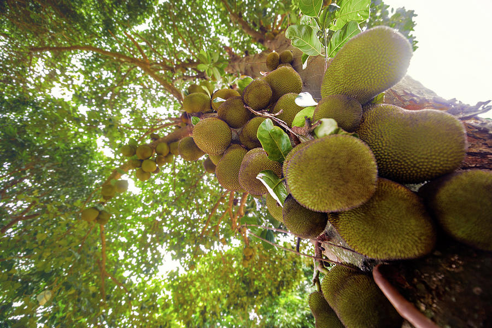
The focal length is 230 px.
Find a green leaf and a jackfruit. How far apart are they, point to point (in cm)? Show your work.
Green leaf: pixel (274, 140), depth ≈ 76.1 cm
Jackfruit: pixel (413, 142), depth ≈ 57.1 cm
Difference in the image plane ≈ 32.3 cm
Depth difference = 76.1 − 57.1 = 19.0 cm
Straight-line distance = √(difference in the image plane² + depth difference²) = √(32.3² + 19.0²) = 37.5 cm
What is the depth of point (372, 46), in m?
0.67
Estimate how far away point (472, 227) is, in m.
0.47
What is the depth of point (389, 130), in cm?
61.0
